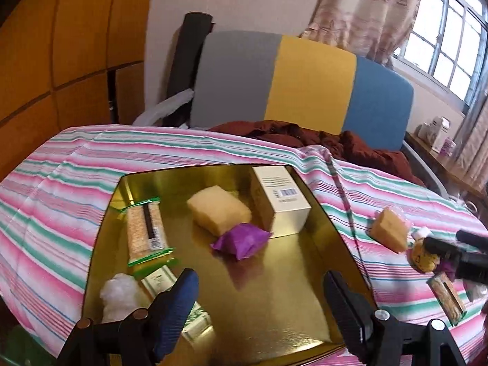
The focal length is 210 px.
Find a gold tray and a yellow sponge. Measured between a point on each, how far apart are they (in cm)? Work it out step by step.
Gold tray: pixel (274, 323), depth ≈ 20.3 cm
Yellow sponge: pixel (216, 209), depth ≈ 26.3 cm
Offset in the image plane ≈ 13.9 cm
Depth offset = 26.3 − 20.3 = 6.0 cm
Total distance = √(offset in the image plane² + depth offset²) = √(13.9² + 6.0²) = 15.1 cm
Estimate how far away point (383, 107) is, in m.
0.835
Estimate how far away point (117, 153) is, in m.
0.391
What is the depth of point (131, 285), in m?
0.173
